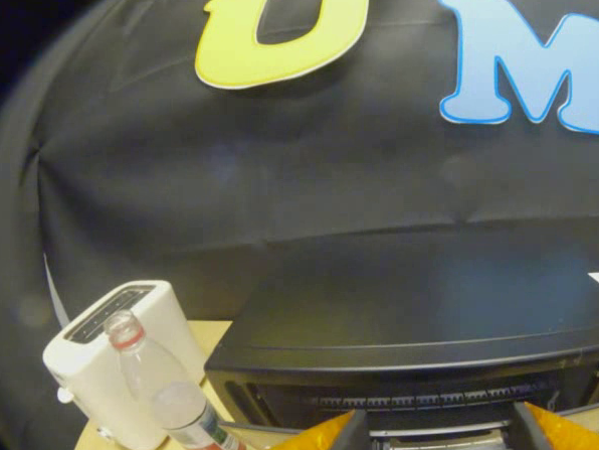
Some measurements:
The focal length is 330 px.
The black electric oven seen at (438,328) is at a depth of 17.2 cm.
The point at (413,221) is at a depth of 47.4 cm.
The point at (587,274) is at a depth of 18.9 cm.
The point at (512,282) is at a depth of 20.9 cm.
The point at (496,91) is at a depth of 39.3 cm.
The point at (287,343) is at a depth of 19.4 cm.
